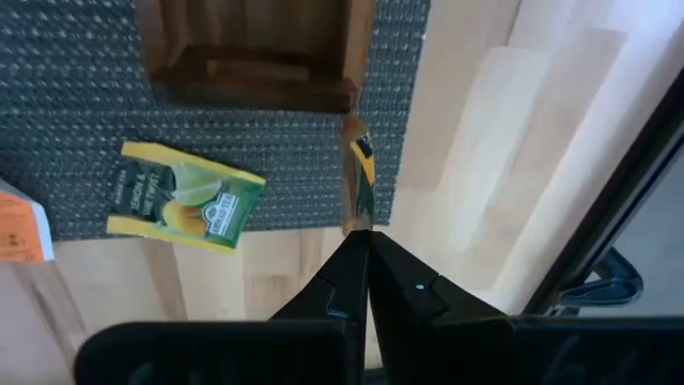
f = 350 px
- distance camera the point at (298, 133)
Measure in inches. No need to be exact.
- 8 inches from the camera.
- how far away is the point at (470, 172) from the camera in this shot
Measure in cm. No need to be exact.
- 24 centimetres or so.
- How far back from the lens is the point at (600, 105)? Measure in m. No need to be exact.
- Approximately 0.22 metres.
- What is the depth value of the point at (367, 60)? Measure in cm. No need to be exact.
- Approximately 18 centimetres.
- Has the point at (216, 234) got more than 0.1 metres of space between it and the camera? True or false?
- true
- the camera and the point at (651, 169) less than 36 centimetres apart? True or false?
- true
